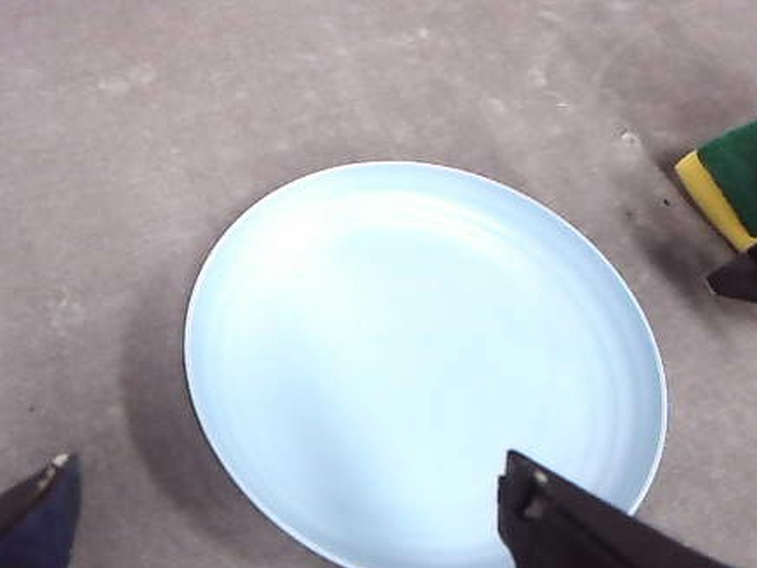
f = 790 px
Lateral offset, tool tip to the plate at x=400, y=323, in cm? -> Probably 5.0 cm to the right.
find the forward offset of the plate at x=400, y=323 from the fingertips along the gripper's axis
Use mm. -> 219 mm along the approach axis.
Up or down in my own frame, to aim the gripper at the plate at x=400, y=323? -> It's down.
